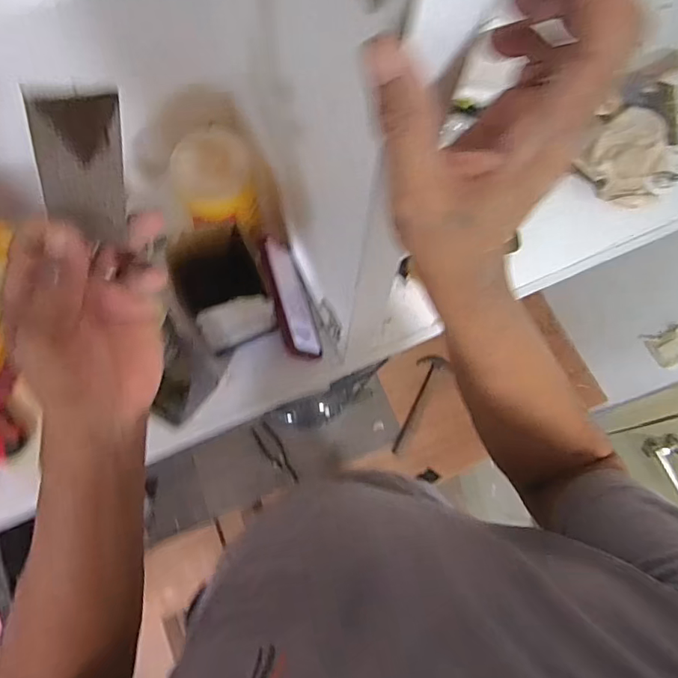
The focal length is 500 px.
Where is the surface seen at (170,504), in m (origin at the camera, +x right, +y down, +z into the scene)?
(-0.453, 0.443, 1.355)

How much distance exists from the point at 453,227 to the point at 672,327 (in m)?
1.112

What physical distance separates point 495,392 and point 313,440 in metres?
1.131

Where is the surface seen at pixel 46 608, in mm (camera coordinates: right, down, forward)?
(-193, 178, 333)

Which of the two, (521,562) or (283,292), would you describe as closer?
(521,562)

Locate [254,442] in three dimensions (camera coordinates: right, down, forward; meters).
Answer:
(-0.236, 0.288, 1.400)

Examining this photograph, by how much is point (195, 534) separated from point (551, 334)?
1.174 m

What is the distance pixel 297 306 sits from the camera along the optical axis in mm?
666

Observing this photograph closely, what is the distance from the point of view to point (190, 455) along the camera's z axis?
1.375 metres

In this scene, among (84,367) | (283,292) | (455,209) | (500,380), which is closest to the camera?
(455,209)

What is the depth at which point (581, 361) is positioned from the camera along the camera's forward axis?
147.8 centimetres

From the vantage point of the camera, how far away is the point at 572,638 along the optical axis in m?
0.222

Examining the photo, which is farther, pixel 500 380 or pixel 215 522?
pixel 215 522

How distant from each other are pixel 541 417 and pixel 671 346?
3.188ft

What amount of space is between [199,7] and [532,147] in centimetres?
59.2

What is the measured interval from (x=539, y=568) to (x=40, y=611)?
31.5 cm

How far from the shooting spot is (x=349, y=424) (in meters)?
1.438

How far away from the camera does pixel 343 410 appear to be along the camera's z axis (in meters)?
1.439

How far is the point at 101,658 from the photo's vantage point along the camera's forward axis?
0.356 metres

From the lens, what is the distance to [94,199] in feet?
0.896

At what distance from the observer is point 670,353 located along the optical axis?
3.724 feet

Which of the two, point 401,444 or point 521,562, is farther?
point 401,444

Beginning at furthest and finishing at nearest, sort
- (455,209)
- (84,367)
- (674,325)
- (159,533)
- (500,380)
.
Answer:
(159,533) > (674,325) > (500,380) > (84,367) > (455,209)
